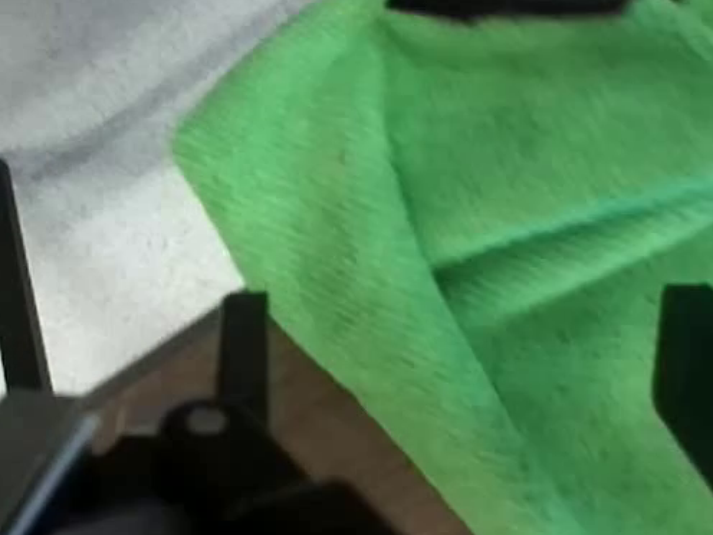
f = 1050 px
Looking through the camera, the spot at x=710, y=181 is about 17 centimeters away.
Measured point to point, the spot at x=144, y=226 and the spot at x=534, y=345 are 74 centimeters apart.
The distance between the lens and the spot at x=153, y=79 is 85 centimeters.
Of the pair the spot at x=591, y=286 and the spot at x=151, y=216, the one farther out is the spot at x=151, y=216.
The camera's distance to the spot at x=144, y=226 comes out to 89 centimeters.
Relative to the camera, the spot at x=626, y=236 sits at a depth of 17 centimeters.
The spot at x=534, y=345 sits 18 centimeters from the camera.
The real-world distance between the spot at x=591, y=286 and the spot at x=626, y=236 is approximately 1 centimeter.
